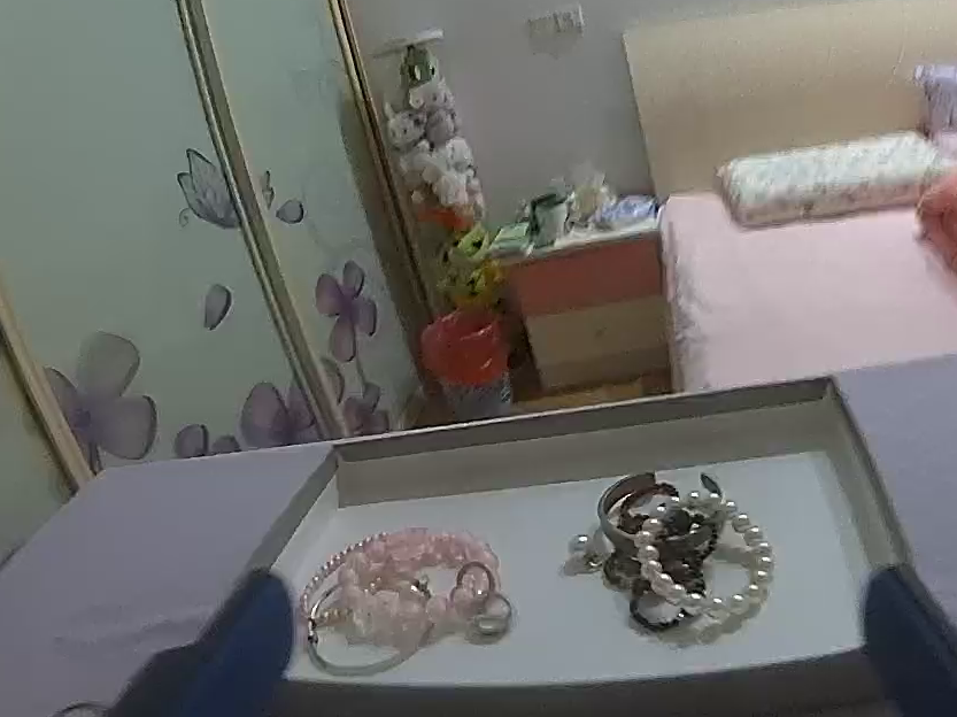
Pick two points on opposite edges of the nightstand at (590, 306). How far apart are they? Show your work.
Real span ≈ 46.2 cm
Edges: (579, 231), (601, 381)
Apparent span = √((601 − 579)² + (381 − 231)²) = 152 px
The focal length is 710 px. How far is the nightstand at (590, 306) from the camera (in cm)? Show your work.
Distance = focal length × real span / apparent span = 710 × 46.2 / 152 = 215.8 cm
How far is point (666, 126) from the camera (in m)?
2.074
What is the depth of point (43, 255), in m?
0.871
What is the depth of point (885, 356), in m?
1.063
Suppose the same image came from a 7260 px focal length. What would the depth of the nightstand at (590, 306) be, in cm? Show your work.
Distance = focal length × real span / apparent span = 7260 × 46.2 / 152 = 2206.7 cm
